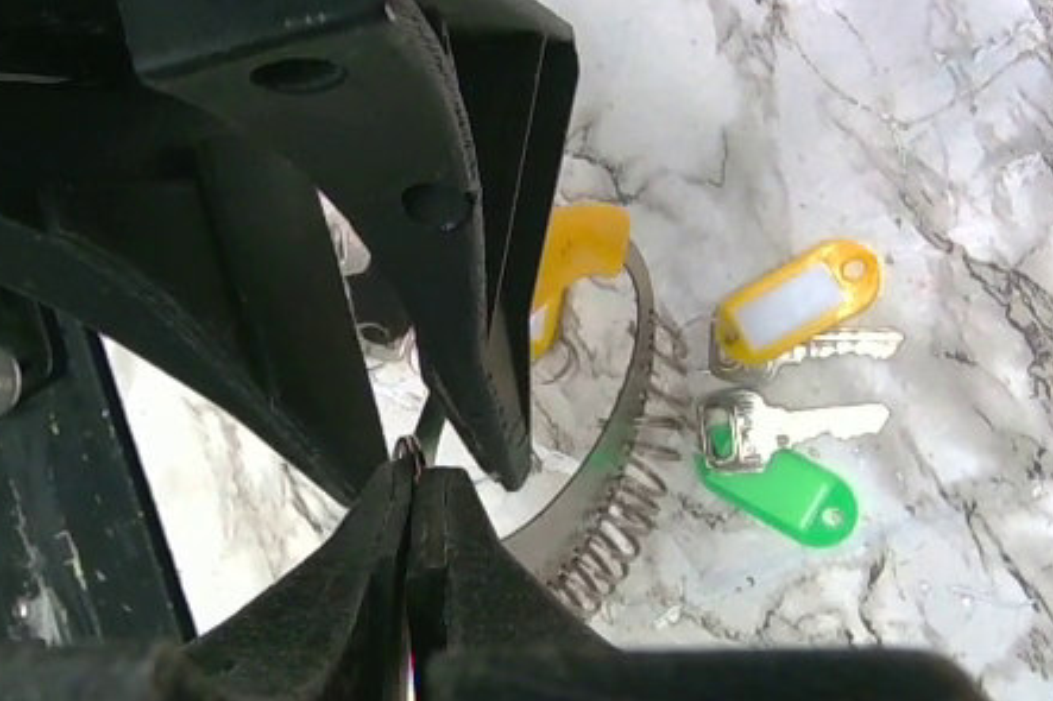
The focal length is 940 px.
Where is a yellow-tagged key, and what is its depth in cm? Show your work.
Position in the image: (797, 298)
Opposite edges: (774, 271), (811, 337)
Span in the image = sqrt((811 - 774)^2 + (337 - 271)^2) = 76 px
Real span: about 2.1 cm
Distance = focal length * real span / span in the image = 940 * 2.1 / 76 = 26.0 cm
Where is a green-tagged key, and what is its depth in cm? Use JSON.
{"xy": [780, 488], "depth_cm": 26.5}
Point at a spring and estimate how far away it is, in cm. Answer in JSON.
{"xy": [604, 554], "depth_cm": 29.5}
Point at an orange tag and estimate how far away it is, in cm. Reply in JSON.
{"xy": [578, 253], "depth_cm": 28.6}
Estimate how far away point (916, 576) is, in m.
0.258
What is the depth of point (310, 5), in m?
0.069
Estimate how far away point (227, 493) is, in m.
0.362
